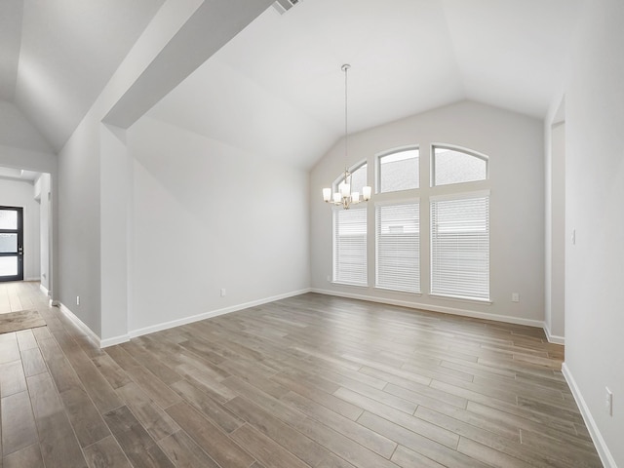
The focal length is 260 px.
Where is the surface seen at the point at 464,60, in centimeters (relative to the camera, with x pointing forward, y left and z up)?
(340, -197, 224)

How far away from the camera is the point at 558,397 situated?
218cm

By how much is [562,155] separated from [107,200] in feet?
18.7

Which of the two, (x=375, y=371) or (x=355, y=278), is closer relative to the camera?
(x=375, y=371)

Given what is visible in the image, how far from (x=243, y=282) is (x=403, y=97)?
4.31 m

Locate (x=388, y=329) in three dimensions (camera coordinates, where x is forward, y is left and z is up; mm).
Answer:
(3826, -1114, -1383)

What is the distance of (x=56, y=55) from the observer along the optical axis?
2.91 m

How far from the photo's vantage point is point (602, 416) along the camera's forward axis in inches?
63.9

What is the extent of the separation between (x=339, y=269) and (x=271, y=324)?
8.32 feet

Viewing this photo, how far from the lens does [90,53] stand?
8.96 ft

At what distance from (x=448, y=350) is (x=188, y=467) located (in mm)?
2816

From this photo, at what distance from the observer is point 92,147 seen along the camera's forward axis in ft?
11.5

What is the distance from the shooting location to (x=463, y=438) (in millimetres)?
1732

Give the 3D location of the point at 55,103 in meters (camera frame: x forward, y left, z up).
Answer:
(3.81, 3.72, 1.88)

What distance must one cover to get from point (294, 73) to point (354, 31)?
3.44ft

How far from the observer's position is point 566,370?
2.44m

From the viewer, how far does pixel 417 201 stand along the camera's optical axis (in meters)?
4.97

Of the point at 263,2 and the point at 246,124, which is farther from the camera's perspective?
the point at 246,124

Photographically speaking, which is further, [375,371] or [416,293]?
[416,293]

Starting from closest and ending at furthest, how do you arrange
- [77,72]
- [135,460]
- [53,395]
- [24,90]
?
[135,460]
[53,395]
[77,72]
[24,90]

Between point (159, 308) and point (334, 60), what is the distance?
13.9ft

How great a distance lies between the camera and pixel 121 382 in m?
2.44

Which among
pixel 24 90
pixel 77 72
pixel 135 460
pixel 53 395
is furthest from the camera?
pixel 24 90
